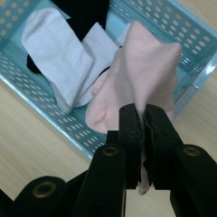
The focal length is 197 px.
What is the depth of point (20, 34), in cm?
32.9
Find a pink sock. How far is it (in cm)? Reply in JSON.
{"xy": [139, 81], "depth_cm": 11.2}
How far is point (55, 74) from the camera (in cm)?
30.5
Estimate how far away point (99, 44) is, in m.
0.30
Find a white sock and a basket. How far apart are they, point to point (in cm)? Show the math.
White sock: pixel (55, 54), depth ≈ 30.7 cm
Basket: pixel (202, 41), depth ≈ 24.9 cm
Gap across the image ≈ 20.7 cm
Depth gap = 30.7 - 24.9 = 5.8 cm
Straight-line distance = √(gap across the image² + depth gap²) = √(20.7² + 5.8²) = 21.5 cm
